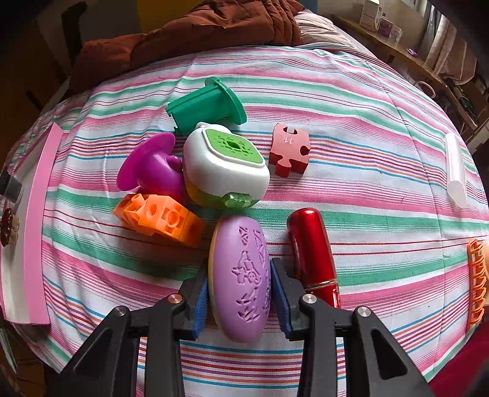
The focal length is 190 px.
The estimated width of the purple oval case is 0.033 metres.
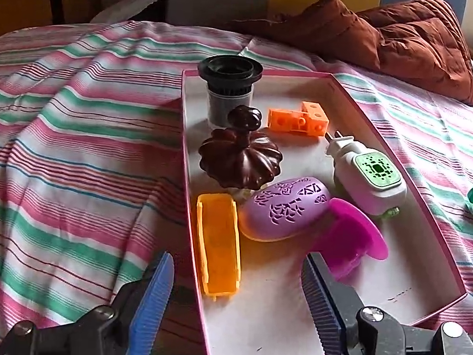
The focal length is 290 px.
The estimated width of the yellow holder is 0.028 metres.
